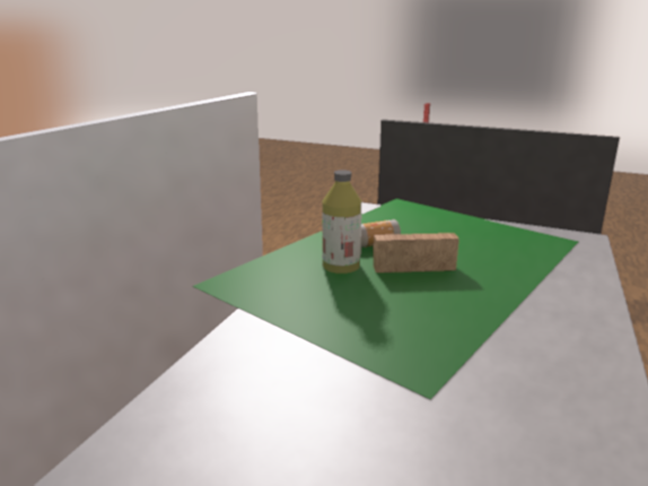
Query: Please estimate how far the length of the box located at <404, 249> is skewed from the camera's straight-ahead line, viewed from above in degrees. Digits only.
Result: 86
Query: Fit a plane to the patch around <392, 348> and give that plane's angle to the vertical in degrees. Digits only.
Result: 90
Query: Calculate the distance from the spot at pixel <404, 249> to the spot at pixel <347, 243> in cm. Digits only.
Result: 10
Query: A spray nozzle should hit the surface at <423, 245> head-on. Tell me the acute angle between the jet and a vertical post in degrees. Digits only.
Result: 89
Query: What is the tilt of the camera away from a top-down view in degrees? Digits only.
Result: 68
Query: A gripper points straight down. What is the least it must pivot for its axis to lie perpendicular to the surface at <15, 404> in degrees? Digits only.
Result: 90
